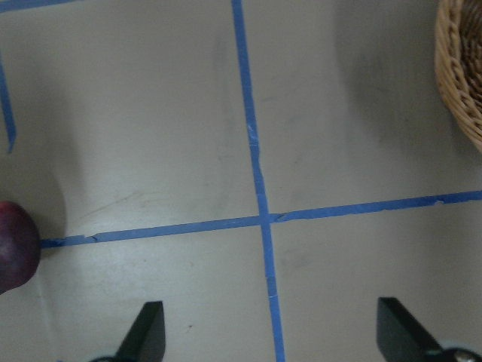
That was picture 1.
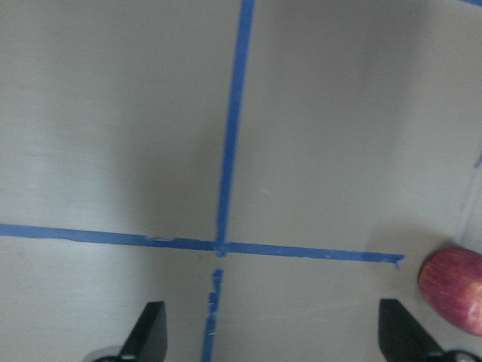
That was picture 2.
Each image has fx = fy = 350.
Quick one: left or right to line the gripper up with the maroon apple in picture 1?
left
